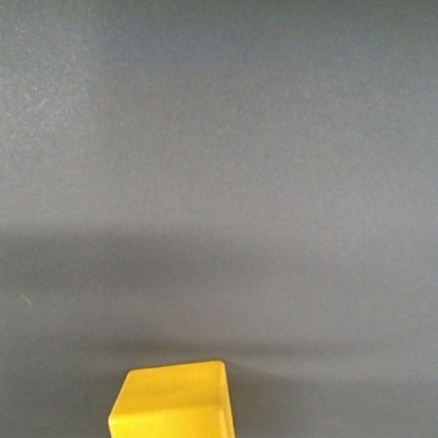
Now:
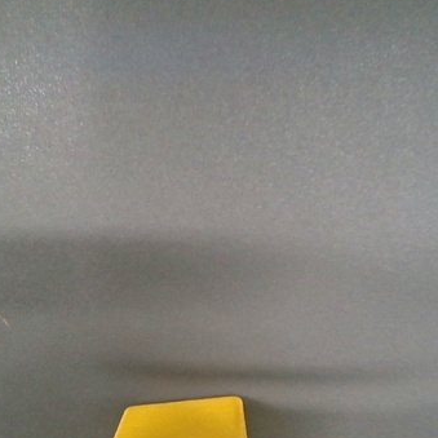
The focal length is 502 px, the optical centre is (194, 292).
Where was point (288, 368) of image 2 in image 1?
[262, 338]
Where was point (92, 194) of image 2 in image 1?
[99, 196]
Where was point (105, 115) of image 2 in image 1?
[109, 131]
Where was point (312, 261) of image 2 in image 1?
[280, 249]
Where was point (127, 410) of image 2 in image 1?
[130, 372]
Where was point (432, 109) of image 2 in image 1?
[375, 124]
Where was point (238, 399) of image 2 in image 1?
[221, 363]
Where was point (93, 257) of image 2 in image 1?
[100, 248]
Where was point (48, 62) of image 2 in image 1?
[62, 88]
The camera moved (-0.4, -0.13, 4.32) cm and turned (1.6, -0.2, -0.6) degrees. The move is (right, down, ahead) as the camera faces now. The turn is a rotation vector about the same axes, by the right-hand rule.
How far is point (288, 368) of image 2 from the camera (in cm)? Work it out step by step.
In image 1: (262, 338)
Lens distortion: small
With the camera's turn undone = (262, 338) rotated by (-1.6, 0.2, 0.6) degrees = (263, 353)
Parallax in x = 263 − 288 = -25 px
Pixels from centre = 263 − 194 = 69 px
Depth = (focal length × move right − pixels from centre × move ahead) ÷ parallax = (502 × (-0.4) − 69 × 4.32) ÷ (-25) = (-200.8 − 298.08) ÷ (-25) = -498.88 ÷ (-25) = 20.0 cm
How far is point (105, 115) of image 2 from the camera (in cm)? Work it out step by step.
In image 1: (109, 131)
Lens distortion: small
With the camera's turn undone = (109, 131) rotated by (-1.6, 0.2, 0.6) degrees = (113, 146)
Parallax in y = 146 − 115 = 31 px
Pixels from centre = 146 − 292 = -146 px
Depth = (focal length × move down − pixels from centre × move ahead) ÷ parallax = (502 × (-0.13) − (-146) × 4.32) ÷ 31 = (-65.26 − (-630.72)) ÷ 31 = 565.46 ÷ 31 = 18.2 cm
